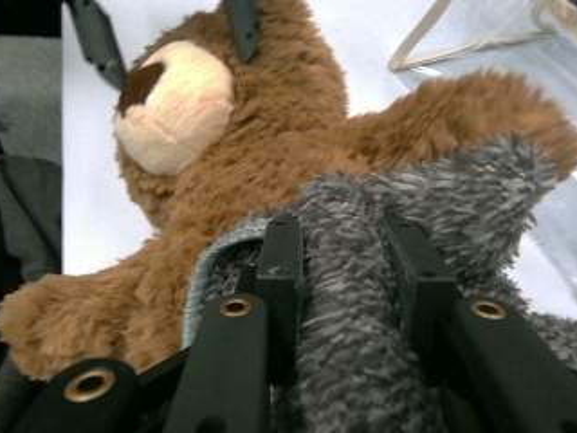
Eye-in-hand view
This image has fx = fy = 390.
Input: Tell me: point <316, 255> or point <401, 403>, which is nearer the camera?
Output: point <401, 403>
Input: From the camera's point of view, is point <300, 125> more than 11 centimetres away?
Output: yes
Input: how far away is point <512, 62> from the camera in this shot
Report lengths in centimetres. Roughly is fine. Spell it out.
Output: thirty-seven centimetres
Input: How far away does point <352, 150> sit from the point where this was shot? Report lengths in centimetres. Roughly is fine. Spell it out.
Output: seventeen centimetres
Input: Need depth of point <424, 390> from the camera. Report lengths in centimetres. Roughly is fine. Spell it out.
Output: seven centimetres
